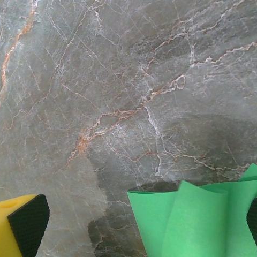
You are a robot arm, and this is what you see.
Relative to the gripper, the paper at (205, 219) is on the right.
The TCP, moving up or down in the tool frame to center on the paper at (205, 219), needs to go 10 mm down.
